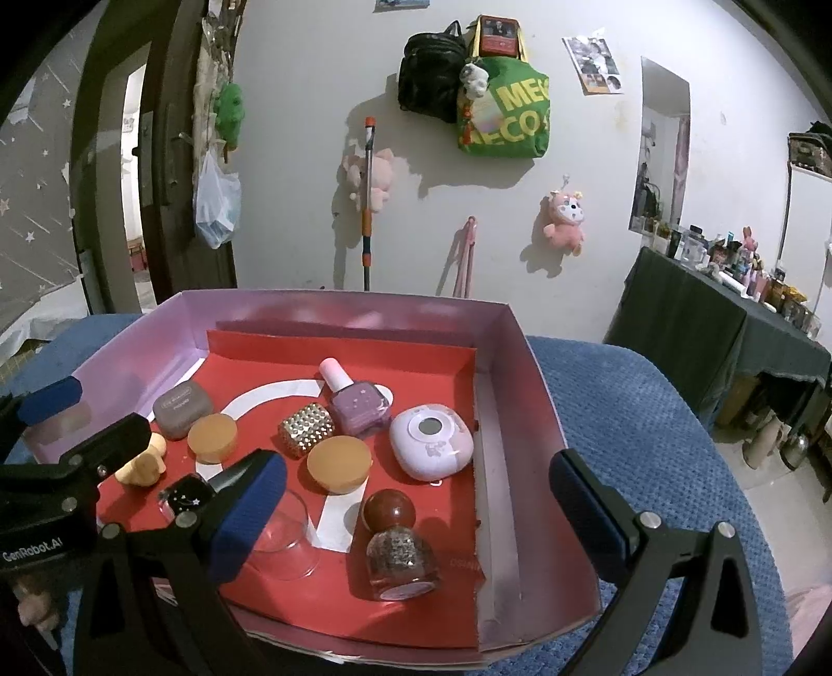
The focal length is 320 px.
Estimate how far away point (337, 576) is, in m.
0.127
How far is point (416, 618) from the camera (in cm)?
11.1
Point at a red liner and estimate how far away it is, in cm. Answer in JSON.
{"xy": [330, 601], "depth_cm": 11.5}
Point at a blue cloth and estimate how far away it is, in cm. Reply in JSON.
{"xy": [625, 418], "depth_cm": 23.5}
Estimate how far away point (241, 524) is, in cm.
7.0
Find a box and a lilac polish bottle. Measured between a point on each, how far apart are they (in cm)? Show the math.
Box: at (538, 592), depth ≈ 10.6 cm
Lilac polish bottle: at (359, 409), depth ≈ 20.6 cm
Difference in the image plane ≈ 11.6 cm
Depth difference = 20.6 − 10.6 = 10.0 cm
Straight-line distance = √(difference in the image plane² + depth difference²) = √(11.6² + 10.0²) = 15.3 cm
